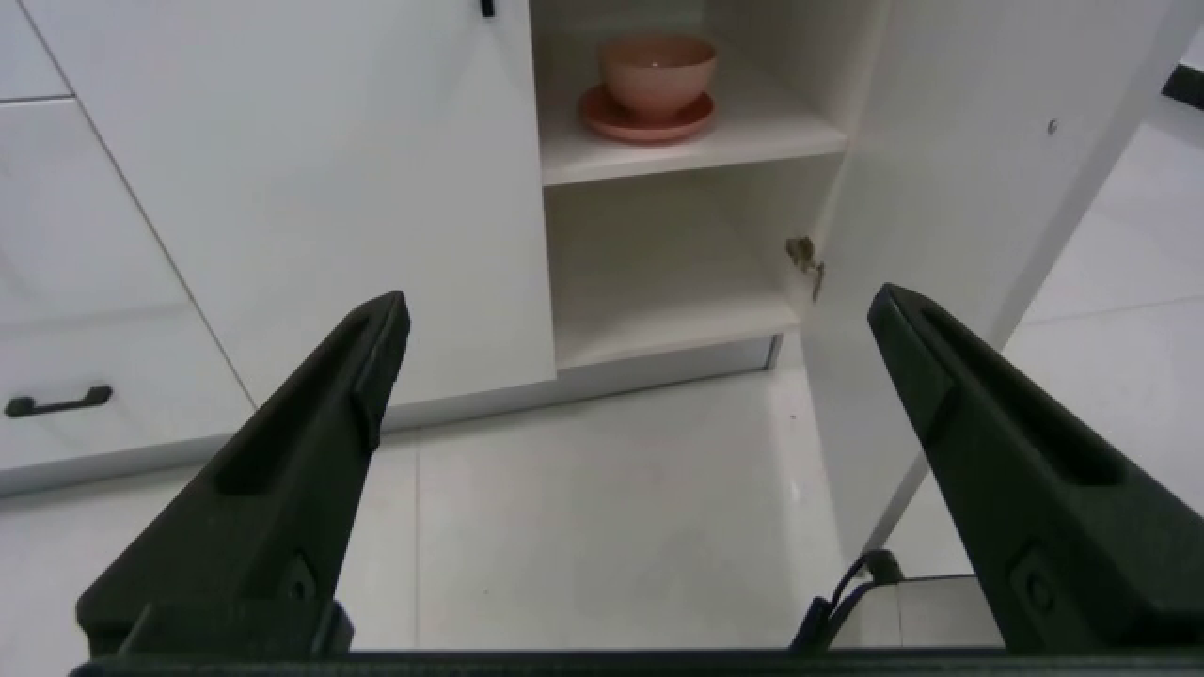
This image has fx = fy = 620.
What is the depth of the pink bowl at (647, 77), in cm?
71.0
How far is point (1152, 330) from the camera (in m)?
1.051
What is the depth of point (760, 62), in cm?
88.1
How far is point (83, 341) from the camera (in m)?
0.650
